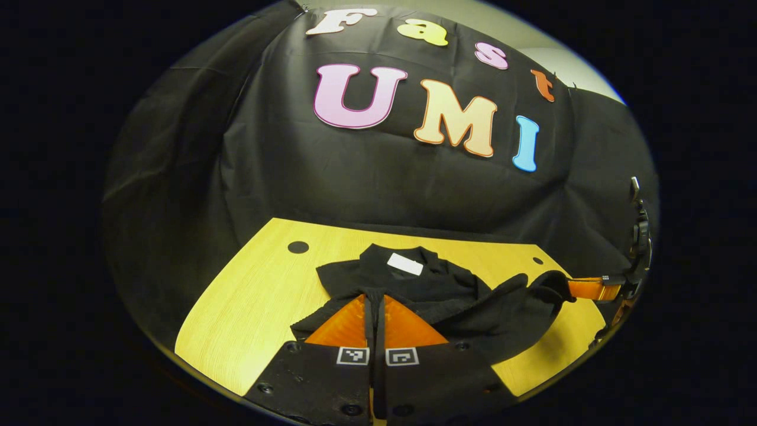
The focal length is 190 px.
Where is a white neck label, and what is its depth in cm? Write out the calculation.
Pixel: (405, 264)
Edges: (389, 258), (422, 271)
Apparent size = √((422 - 389)² + (271 - 258)²) = 35 px
Real size ≈ 8.2 cm
Depth = focal length · real size / apparent size = 190 · 8.2 / 35 = 44.5 cm
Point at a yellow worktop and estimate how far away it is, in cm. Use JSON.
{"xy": [248, 314], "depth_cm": 19.2}
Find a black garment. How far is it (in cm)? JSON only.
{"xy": [426, 290], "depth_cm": 32.5}
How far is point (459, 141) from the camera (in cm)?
56.0
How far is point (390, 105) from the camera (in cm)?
51.0
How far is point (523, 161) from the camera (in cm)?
58.3
